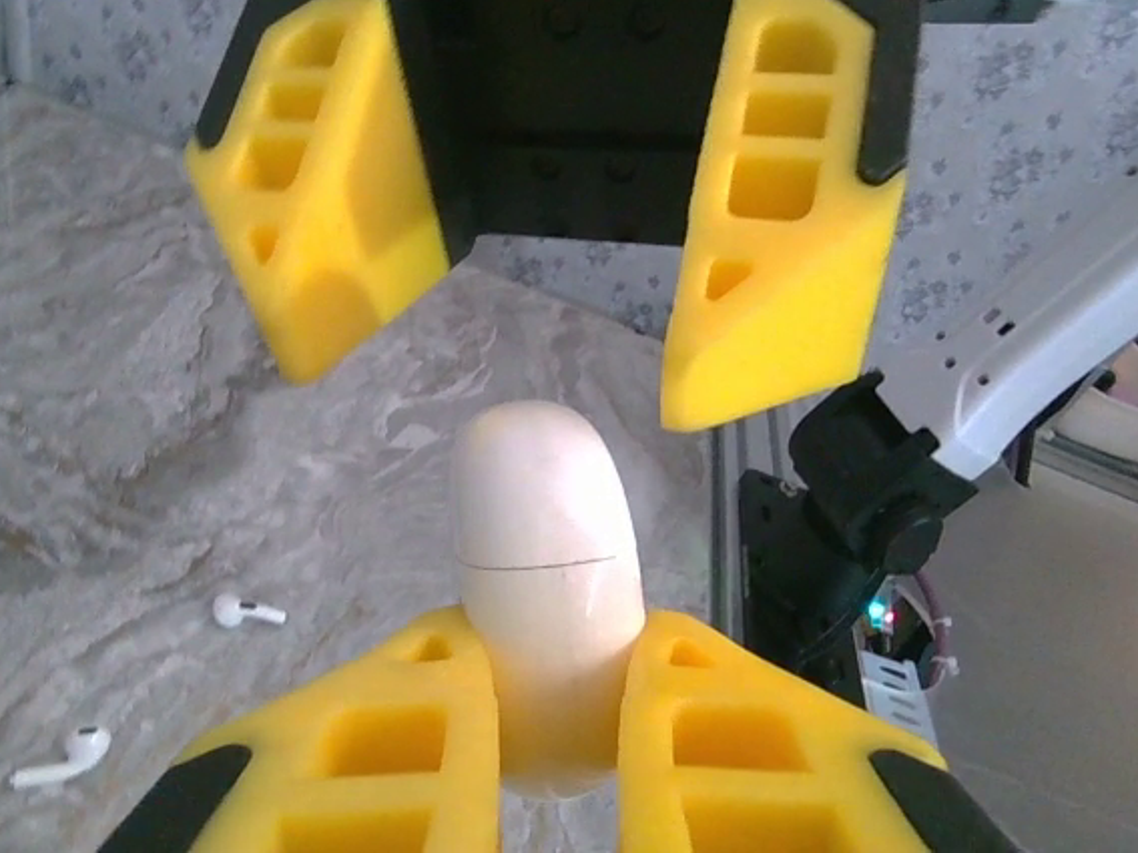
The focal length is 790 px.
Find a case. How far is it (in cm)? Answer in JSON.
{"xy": [536, 512], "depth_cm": 8.4}
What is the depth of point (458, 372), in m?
0.566
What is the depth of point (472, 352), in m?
0.590
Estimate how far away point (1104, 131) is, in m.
0.620
